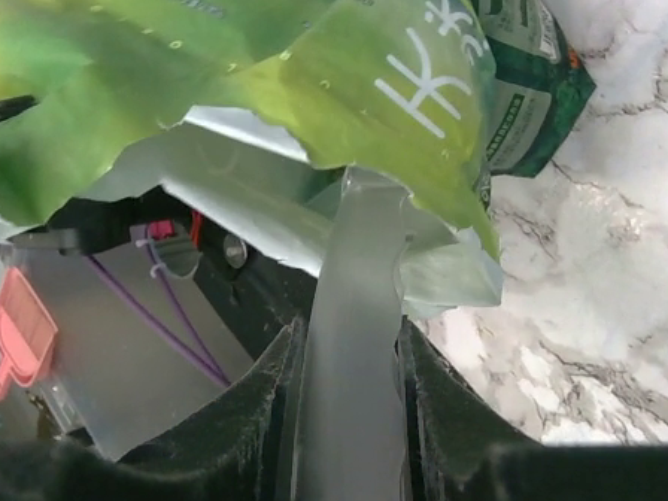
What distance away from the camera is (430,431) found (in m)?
0.08

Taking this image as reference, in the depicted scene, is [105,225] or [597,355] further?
[105,225]

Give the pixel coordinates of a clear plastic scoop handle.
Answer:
[352, 346]

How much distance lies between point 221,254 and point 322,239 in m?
0.36

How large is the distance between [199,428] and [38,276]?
0.85 meters

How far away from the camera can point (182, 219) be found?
542 millimetres

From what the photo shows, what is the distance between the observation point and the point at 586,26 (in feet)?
0.94

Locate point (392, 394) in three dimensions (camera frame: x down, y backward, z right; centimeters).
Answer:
(2.9, -11.9, 1.2)

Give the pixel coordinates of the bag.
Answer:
[288, 33]

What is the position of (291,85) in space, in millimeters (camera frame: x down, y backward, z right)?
(-45, -161, -11)

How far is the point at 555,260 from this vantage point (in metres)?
0.32

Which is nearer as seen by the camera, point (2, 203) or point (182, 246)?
point (2, 203)

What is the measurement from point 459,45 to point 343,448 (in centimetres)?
14.6

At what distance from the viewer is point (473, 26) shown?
208 millimetres

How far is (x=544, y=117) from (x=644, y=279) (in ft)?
0.33

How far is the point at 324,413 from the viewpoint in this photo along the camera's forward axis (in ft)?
0.38

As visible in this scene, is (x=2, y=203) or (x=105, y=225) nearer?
(x=2, y=203)

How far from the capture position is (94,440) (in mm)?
820

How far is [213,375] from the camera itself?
1.898 feet
